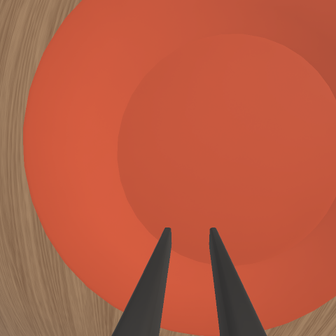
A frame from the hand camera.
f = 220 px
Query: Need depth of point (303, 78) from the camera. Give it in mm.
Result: 104mm
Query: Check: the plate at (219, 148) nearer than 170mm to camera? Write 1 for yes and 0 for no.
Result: 1
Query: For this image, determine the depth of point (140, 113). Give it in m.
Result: 0.119m
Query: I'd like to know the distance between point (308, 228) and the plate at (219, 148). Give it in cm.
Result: 8.1cm
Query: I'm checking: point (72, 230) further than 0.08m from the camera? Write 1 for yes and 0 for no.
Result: 1
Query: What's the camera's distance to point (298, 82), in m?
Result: 0.105m
